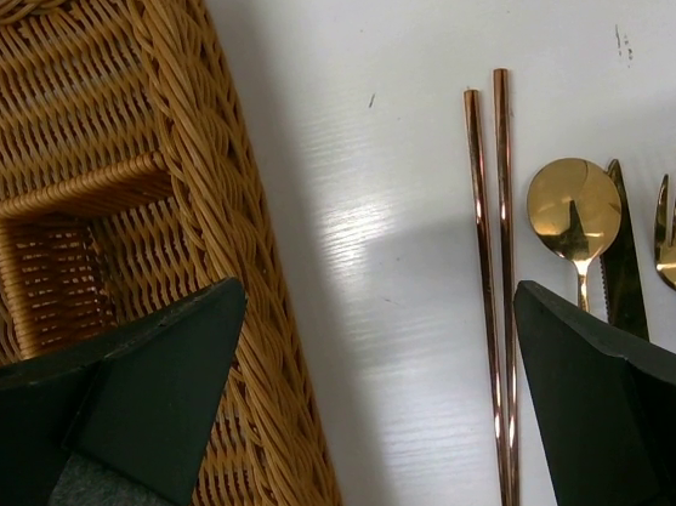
- the wicker tray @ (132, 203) offset from gripper (L/R): 4.9 inches left.
- the knife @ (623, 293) distance (gripper tips): 5.1 inches.
- TCP lateral offset to the spoon: 3.4 inches right.
- the wicker tray ahead of fingertips along the approach axis: 3.1 inches.
